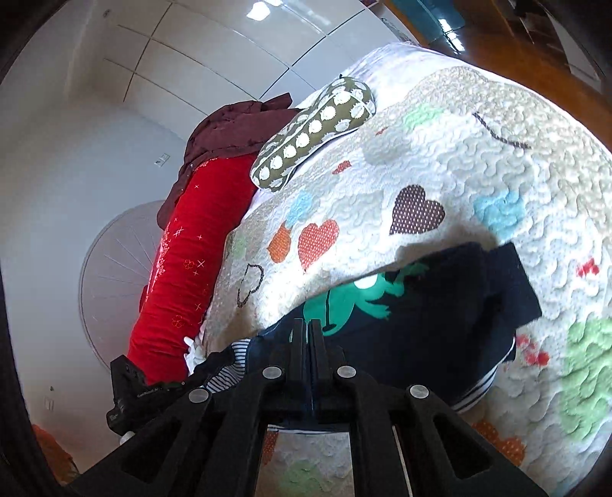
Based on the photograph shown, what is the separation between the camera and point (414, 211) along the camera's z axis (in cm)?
24.9

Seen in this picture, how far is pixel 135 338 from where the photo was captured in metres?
0.527

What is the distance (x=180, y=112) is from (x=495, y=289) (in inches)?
101.97

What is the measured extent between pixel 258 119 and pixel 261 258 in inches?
22.18

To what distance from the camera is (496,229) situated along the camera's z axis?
0.156 meters

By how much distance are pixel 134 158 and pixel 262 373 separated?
2.299 metres

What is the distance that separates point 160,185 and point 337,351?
215.1 cm

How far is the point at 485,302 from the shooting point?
118 mm

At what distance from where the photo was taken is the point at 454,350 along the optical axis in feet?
0.422

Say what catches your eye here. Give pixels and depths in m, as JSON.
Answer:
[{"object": "pants", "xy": [420, 325], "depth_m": 0.163}]

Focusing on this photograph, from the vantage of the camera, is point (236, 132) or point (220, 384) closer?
point (220, 384)

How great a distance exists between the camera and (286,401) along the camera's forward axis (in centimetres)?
7.0

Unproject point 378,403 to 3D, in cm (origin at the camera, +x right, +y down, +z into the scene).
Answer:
(2.4, 4.3, 6.1)

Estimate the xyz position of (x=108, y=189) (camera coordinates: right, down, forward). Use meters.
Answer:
(-1.511, -0.572, 1.301)

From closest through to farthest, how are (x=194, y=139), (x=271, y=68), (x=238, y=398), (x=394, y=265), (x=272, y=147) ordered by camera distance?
(x=238, y=398) → (x=394, y=265) → (x=272, y=147) → (x=194, y=139) → (x=271, y=68)

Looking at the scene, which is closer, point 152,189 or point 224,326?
point 224,326

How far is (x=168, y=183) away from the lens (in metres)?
1.769

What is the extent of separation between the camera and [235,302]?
1.727 ft
